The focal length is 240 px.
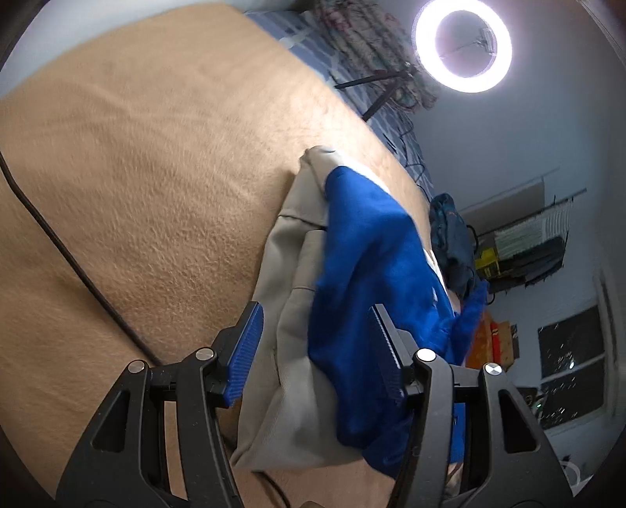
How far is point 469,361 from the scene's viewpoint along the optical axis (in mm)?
1458

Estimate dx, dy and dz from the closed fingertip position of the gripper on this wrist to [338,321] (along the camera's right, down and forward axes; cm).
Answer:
(1.7, 1.4, 2.3)

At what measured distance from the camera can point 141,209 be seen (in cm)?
12.3

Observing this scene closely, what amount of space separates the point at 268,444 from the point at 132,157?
199mm

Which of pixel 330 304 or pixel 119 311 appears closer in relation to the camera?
pixel 119 311

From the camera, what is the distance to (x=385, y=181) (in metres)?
0.442

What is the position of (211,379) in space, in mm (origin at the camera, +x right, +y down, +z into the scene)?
(-34, 44, 66)

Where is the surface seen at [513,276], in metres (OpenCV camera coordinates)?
(2.141, 0.321, 1.898)

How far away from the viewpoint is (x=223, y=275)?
154 millimetres

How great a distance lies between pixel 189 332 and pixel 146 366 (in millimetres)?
64

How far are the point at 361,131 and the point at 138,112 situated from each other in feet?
1.380

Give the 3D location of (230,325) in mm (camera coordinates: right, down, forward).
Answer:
(-54, 51, 146)

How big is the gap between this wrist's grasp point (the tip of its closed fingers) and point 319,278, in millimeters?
28

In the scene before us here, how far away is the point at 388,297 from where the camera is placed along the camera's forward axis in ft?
0.542

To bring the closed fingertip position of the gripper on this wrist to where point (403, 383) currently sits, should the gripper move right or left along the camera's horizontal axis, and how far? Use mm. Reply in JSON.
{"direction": "right", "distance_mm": 30}

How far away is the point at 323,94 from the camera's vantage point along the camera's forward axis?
0.389 m

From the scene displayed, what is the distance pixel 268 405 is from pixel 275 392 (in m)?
0.010

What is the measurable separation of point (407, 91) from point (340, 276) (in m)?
1.096

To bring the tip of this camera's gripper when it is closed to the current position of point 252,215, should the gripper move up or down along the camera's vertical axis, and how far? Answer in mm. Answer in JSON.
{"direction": "up", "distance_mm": 60}

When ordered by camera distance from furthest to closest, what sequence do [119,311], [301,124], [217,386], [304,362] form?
[301,124] → [304,362] → [119,311] → [217,386]

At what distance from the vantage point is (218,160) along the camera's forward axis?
17.8 centimetres

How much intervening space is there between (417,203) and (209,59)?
1.789ft

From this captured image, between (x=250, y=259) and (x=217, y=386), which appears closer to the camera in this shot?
(x=217, y=386)

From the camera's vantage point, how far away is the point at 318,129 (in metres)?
0.316

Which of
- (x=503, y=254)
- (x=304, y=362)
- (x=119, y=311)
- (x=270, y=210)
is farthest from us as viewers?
(x=503, y=254)

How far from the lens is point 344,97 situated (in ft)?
1.657

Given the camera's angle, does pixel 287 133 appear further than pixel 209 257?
Yes
